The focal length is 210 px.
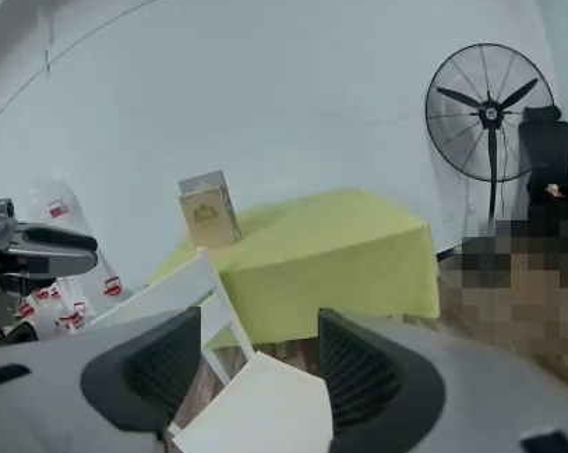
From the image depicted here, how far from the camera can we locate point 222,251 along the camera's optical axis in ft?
2.403

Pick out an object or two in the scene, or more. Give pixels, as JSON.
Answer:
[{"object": "seat", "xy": [260, 434]}]

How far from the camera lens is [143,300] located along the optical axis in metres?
0.395

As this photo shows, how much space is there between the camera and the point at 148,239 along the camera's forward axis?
121.7 cm

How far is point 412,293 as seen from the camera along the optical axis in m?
0.668

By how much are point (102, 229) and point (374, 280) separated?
163.8 cm

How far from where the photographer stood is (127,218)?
1153 mm

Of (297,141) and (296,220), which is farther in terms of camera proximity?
(297,141)

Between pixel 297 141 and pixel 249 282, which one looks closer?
pixel 249 282

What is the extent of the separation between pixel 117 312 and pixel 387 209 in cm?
88.0

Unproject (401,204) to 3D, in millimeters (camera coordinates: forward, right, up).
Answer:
(1307, 770, 137)

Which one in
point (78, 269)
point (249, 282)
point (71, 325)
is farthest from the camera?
point (71, 325)

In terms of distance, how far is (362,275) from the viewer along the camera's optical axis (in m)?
0.635

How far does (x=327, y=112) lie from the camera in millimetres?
1068

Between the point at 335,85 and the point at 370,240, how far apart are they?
0.917 meters

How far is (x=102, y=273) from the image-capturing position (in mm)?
1222

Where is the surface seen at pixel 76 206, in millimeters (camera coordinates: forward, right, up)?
(1059, -1453, 115)

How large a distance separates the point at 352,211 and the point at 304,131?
55.0 centimetres
